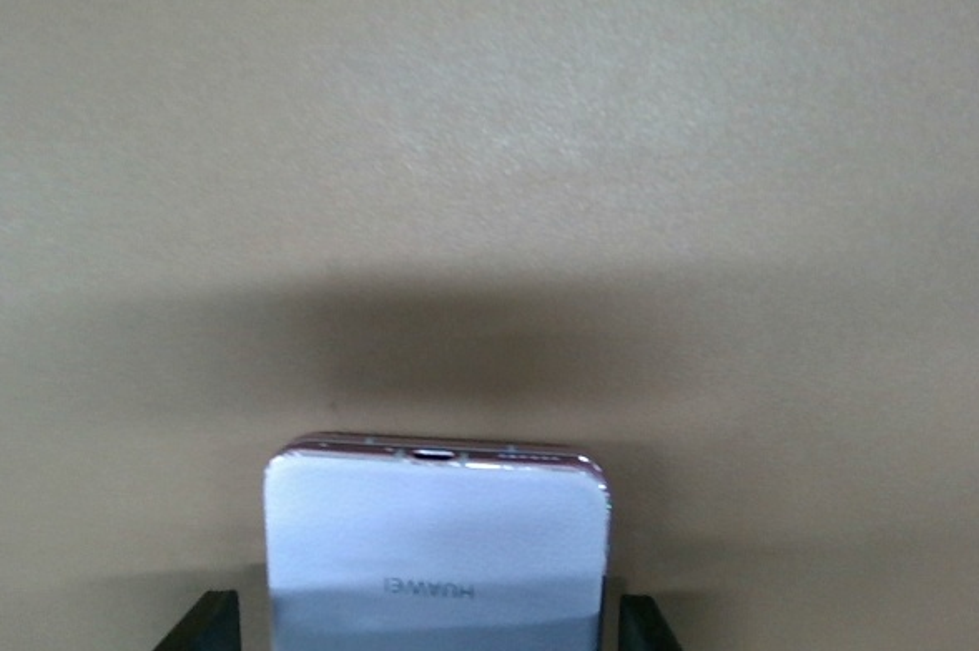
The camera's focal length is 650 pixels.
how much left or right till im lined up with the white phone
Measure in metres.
right: 0.003 metres
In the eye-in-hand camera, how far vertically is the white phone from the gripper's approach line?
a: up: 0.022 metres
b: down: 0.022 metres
a
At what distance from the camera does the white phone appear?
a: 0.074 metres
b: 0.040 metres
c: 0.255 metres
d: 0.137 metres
d
